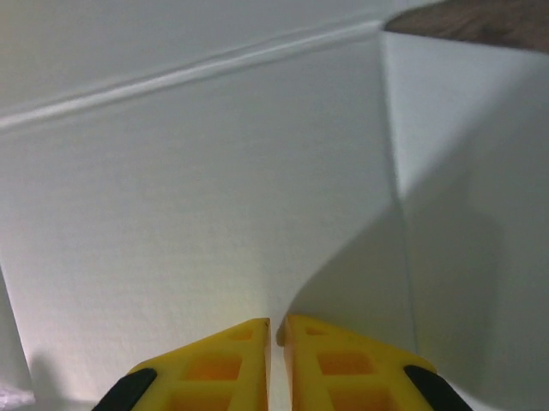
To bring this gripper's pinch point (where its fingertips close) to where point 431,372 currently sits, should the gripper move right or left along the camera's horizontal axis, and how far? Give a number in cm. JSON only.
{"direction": "right", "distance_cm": 2.8}

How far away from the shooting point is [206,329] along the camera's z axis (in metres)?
0.10

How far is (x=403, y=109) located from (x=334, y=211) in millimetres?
30

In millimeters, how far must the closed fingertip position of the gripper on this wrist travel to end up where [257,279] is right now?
16

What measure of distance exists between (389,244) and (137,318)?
8.2 cm

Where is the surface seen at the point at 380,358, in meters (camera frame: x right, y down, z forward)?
(0.021, 0.031, 0.068)

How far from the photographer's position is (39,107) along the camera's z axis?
0.11 meters

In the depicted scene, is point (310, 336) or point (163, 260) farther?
point (163, 260)

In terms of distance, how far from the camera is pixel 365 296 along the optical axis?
0.09m

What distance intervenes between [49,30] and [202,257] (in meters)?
0.08

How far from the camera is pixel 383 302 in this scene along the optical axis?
0.08m

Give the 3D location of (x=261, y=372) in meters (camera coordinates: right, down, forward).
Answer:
(-0.003, 0.033, 0.066)

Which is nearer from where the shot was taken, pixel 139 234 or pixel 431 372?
pixel 431 372

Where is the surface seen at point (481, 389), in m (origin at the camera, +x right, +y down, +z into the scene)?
(0.051, 0.046, 0.083)

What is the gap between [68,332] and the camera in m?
0.12

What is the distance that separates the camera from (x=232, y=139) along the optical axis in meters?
0.09

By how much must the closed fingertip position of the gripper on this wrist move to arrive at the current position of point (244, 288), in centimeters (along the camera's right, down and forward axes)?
(-1.0, -1.2, 0.3)

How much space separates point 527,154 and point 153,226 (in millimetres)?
99

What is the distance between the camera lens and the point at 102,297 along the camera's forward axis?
112 mm

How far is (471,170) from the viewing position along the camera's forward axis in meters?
0.08

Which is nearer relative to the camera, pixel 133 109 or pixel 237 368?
pixel 237 368

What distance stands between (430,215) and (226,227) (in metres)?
0.05

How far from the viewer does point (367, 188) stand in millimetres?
83

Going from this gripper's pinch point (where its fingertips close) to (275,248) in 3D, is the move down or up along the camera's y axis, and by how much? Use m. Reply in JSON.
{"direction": "up", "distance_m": 0.024}

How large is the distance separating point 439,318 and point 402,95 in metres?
0.05
